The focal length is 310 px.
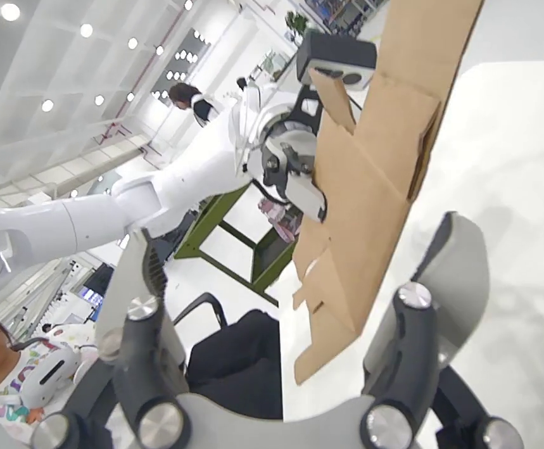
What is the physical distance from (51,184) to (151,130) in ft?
7.208

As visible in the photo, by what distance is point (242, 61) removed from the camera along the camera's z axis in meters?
6.102

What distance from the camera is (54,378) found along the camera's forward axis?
77.6 cm

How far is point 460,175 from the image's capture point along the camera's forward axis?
0.403 m

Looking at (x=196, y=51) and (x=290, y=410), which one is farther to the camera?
(x=196, y=51)

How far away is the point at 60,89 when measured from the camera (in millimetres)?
5248

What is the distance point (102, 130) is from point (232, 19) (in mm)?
3613

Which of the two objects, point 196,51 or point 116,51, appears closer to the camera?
point 116,51

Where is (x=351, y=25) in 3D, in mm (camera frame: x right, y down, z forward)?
(1348, -3445, 4954)

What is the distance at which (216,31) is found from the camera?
6.206 m

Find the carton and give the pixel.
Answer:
(381, 149)

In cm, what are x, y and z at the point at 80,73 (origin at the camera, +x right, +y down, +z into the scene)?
(-346.5, -271.3, 540.8)

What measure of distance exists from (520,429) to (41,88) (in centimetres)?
658.7

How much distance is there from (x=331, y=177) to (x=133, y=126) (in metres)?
7.553

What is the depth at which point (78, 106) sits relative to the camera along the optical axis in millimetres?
5926

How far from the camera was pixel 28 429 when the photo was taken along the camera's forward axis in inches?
27.77

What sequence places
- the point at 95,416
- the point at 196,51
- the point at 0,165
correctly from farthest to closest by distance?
the point at 196,51
the point at 0,165
the point at 95,416

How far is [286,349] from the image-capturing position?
0.515m
